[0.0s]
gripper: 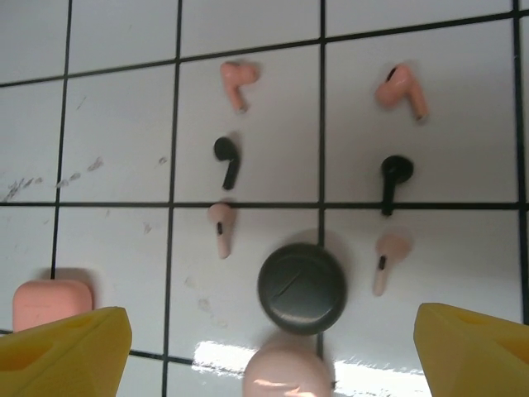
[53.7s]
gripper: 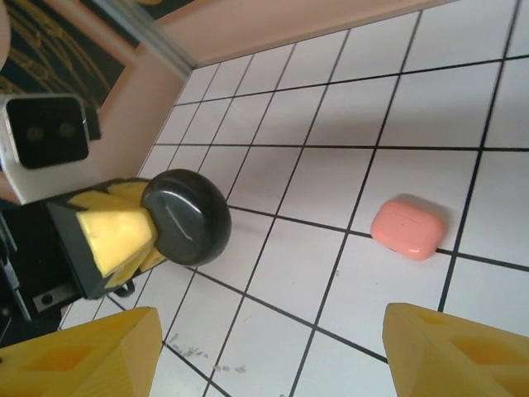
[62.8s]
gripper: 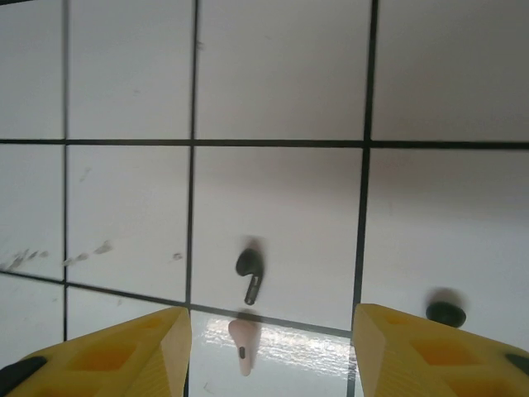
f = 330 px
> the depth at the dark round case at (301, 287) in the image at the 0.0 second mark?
Roughly 17.3 centimeters
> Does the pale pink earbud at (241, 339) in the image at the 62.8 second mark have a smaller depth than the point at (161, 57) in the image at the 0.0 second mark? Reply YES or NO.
YES
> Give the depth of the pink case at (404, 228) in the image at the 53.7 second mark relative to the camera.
Roughly 28.1 centimeters
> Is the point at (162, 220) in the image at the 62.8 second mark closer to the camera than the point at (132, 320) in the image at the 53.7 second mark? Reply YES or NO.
NO
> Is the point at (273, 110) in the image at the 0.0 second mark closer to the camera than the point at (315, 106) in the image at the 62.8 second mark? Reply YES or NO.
NO
